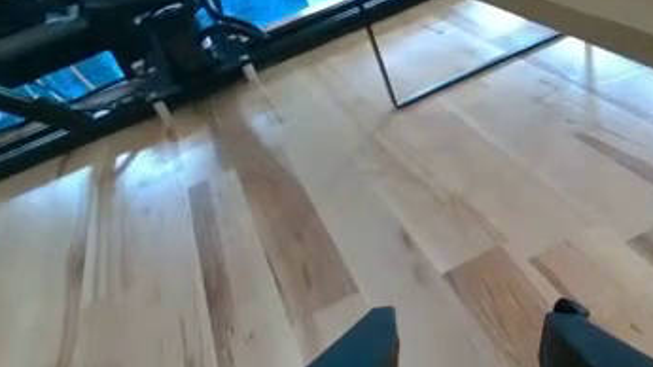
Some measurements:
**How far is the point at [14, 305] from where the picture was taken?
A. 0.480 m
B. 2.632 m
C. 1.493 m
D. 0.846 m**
A

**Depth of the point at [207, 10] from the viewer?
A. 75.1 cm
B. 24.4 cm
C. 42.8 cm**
A

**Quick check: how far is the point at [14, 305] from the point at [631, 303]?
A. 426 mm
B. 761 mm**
A

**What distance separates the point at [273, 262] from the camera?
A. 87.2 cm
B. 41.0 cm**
B

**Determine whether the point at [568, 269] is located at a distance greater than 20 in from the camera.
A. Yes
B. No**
B

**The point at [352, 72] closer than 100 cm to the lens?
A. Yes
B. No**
A

